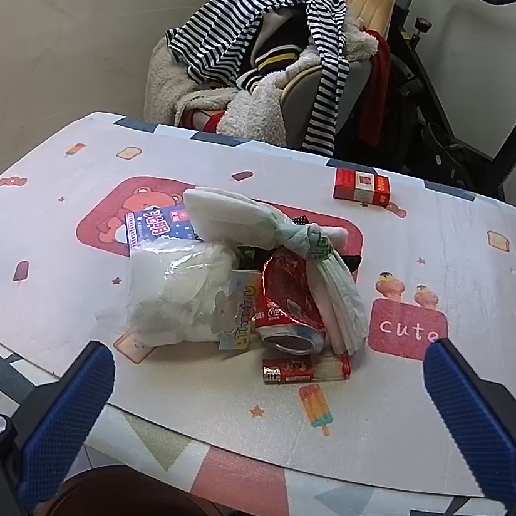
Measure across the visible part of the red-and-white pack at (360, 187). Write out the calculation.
True span ≈ 8.8 cm
Endpoints: (334, 184), (390, 191)
Apparent span = √((390 - 334)² + (191 - 184)²) = 56 px
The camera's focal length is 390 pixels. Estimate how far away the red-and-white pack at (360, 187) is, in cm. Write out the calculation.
Depth = focal length × true span / apparent span = 390 × 8.8 / 56 = 61.3 cm
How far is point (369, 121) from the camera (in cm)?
105.3
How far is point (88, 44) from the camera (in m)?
1.01
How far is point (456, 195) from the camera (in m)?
0.63
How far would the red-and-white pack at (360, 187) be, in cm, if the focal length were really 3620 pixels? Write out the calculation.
Depth = focal length × true span / apparent span = 3620 × 8.8 / 56 = 568.9 cm
